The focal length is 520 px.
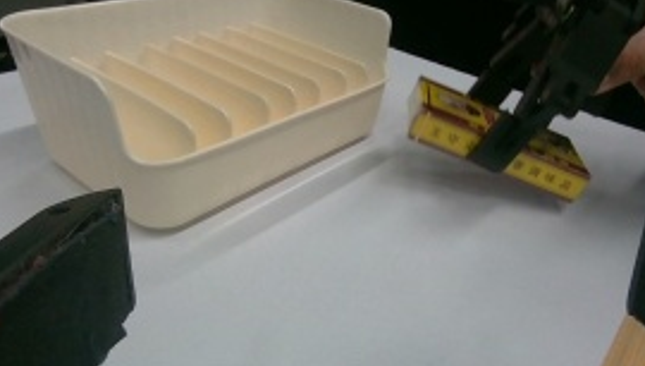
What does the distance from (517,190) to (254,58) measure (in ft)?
0.692

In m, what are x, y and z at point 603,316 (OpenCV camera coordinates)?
(0.149, 0.071, 0.270)

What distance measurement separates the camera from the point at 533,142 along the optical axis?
1.123 ft

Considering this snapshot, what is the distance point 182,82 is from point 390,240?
17.3cm

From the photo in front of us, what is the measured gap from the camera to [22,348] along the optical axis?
0.062 meters

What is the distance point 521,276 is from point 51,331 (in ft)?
0.895

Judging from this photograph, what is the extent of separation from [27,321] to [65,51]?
1.030ft

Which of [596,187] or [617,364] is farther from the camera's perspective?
[596,187]

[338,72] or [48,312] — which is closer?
[48,312]

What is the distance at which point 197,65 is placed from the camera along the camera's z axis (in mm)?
345

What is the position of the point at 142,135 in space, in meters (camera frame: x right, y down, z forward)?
(-0.103, -0.027, 0.300)

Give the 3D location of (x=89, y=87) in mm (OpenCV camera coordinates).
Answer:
(-109, -45, 245)

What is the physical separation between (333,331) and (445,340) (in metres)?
0.054

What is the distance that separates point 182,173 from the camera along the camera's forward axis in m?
0.272

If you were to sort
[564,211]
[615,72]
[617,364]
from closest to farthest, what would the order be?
[617,364] → [615,72] → [564,211]

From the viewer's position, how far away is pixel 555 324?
262 millimetres

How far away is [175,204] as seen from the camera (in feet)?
0.924

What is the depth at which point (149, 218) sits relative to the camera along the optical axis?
0.284 meters

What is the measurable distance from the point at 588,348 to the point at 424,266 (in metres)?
0.091

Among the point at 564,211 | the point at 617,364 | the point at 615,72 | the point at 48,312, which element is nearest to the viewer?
the point at 48,312

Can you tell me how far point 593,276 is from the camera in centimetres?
29.7

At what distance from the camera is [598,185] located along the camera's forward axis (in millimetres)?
391

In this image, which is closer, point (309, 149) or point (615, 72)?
point (615, 72)
